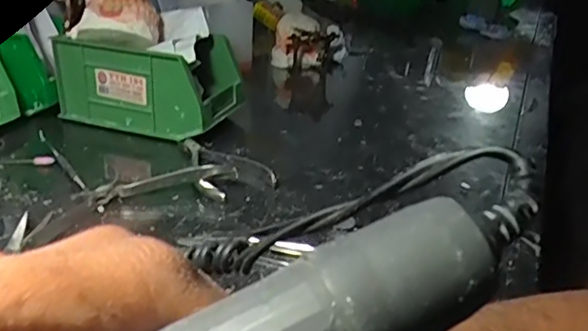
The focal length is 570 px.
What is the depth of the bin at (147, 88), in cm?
60.4
